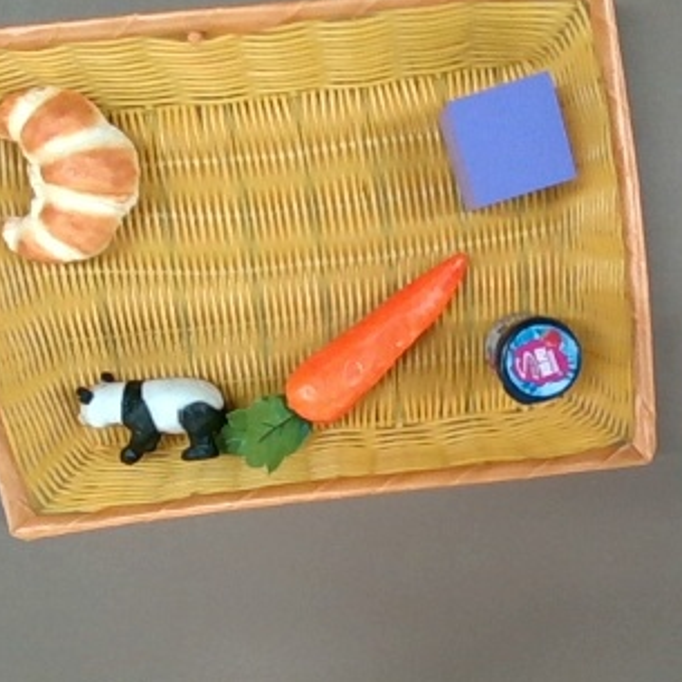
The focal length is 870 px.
Input: Determine whether the blue-purple block at (510, 150) is narrower than 30 mm.
1: No
2: Yes
Output: 1: No
Input: Please report the distance between the lens and the basket at (282, 119).
1: 957 mm
2: 1711 mm
3: 535 mm
4: 3059 mm
Output: 3: 535 mm
Input: depth from camera for the blue-purple block at (510, 150)
1: 263 mm
2: 489 mm
3: 141 mm
4: 76 mm
Output: 2: 489 mm
